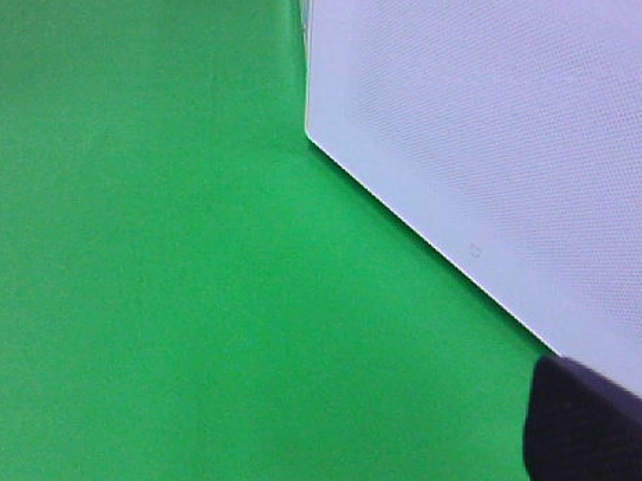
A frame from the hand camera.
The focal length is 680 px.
How far does the camera sit from the green cloth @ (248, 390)?
1. 7.5 in
2. 3.4 in
3. 16.2 in
=> 3
